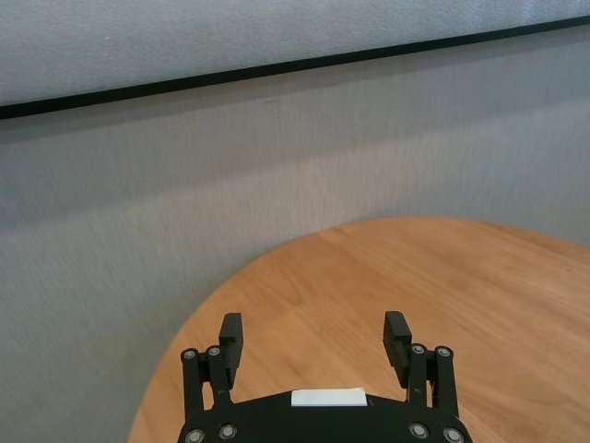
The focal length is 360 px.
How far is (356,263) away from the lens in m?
0.48

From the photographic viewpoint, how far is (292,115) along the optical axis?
0.45 m

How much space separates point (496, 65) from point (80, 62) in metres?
0.54

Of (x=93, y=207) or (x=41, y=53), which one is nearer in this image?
(x=41, y=53)

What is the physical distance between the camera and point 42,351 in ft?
1.58

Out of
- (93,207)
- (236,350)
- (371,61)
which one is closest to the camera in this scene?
(236,350)

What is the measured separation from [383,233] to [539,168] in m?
0.38

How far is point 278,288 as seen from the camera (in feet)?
1.50

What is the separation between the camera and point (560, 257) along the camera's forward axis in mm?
454

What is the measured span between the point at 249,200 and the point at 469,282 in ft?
0.97

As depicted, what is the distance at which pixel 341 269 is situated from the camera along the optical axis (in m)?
0.48

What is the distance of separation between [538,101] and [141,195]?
2.081 feet

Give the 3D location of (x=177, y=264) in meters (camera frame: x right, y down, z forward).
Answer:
(-0.155, 0.054, 0.495)

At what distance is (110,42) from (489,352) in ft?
1.52

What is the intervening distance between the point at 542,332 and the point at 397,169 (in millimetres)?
289

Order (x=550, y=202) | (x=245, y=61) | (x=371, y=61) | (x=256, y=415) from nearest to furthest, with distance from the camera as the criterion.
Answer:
(x=256, y=415) < (x=245, y=61) < (x=371, y=61) < (x=550, y=202)

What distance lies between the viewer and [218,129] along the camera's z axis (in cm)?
42.6

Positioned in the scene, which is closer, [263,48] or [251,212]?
[263,48]

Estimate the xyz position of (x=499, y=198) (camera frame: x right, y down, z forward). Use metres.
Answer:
(0.395, -0.050, 0.680)

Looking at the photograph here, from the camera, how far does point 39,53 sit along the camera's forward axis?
0.31 m

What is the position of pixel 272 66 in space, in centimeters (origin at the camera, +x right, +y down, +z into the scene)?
(-2.0, -17.0, 38.7)

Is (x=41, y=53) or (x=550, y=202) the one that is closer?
(x=41, y=53)

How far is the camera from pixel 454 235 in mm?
515
